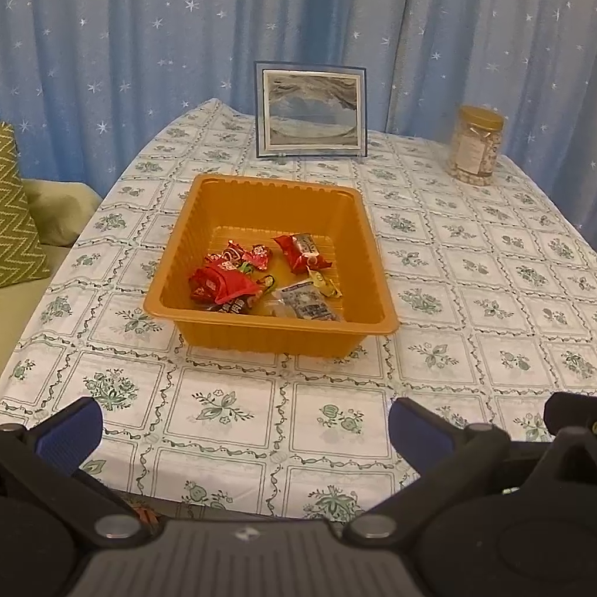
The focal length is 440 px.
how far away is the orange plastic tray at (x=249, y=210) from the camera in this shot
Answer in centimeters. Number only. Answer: 56.7
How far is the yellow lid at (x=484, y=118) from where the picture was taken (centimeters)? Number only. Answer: 69.2
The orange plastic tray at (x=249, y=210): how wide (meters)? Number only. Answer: 0.215
